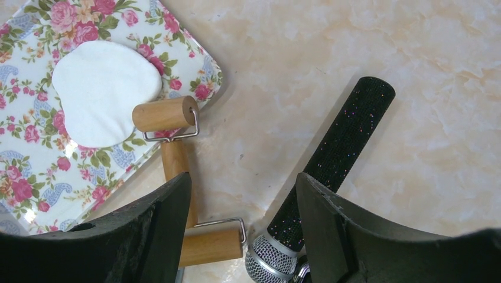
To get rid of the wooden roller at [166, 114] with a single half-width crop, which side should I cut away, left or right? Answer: left
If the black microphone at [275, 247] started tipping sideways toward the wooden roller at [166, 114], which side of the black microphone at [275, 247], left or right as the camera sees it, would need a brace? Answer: left
